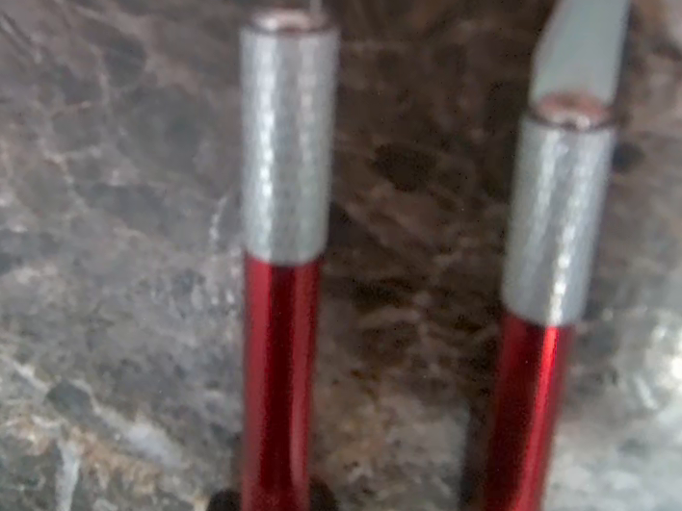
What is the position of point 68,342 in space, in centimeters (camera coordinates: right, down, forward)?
(-4.1, 1.2, 9.5)

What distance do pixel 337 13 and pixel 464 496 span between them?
62 mm

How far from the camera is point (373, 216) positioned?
2.99 inches

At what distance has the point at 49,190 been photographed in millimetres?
83

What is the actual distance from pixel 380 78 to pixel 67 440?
0.076 meters

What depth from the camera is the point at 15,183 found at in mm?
83

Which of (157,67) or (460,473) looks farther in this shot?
(460,473)

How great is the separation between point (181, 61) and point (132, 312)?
3.6cm

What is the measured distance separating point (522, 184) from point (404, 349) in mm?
27

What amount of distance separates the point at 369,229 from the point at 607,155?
1.04 inches

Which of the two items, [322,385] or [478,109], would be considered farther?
[322,385]

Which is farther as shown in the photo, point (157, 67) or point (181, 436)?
point (181, 436)

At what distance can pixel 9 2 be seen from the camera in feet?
0.232

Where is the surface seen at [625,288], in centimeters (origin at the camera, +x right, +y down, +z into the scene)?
(3.0, 0.3, 7.5)

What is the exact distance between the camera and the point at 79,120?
7.7 centimetres

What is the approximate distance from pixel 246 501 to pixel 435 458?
0.026 m

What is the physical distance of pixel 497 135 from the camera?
0.226 feet

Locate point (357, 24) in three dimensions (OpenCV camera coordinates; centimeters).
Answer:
(0.1, -2.3, 6.5)

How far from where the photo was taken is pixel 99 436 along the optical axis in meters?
0.104

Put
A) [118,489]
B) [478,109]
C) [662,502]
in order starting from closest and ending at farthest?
[478,109], [662,502], [118,489]

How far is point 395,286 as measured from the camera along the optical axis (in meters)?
0.080

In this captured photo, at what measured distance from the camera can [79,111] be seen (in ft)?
0.250

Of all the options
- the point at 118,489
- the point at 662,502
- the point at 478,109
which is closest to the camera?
the point at 478,109
